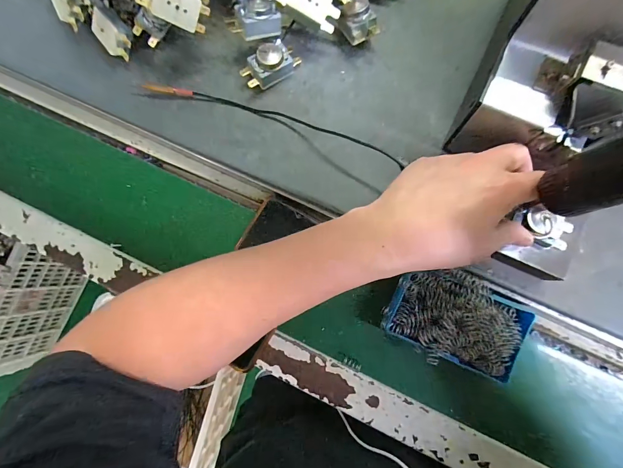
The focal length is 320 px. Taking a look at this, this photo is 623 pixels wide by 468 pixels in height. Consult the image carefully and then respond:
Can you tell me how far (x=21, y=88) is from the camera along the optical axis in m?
0.381

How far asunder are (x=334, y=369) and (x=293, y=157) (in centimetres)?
21.3

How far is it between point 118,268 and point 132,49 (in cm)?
22.8

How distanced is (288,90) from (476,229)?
0.224m

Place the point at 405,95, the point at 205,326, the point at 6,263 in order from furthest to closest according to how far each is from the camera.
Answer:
the point at 6,263
the point at 405,95
the point at 205,326

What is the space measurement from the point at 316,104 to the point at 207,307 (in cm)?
21.9

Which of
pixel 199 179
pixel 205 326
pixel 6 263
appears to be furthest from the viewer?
pixel 6 263

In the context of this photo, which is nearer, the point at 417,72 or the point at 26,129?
the point at 417,72

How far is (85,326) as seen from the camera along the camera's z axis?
0.683 ft

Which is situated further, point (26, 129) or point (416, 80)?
point (26, 129)

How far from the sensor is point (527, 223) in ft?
0.812

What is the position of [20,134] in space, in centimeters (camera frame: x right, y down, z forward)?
(-34.2, -11.7, 37.5)

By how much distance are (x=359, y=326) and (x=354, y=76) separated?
9.84 inches

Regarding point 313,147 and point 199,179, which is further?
point 199,179

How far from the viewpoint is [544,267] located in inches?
10.04

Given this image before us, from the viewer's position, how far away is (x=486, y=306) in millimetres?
278

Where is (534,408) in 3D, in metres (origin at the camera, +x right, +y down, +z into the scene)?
(0.244, 0.190, 0.348)

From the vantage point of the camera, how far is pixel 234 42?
33.7cm

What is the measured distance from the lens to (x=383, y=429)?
30.1 cm

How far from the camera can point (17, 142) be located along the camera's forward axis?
0.374 m

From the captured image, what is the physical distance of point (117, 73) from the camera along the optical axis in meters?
0.335

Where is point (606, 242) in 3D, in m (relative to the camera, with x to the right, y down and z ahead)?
(0.252, 0.007, 0.272)

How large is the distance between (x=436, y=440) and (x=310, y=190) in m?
0.263
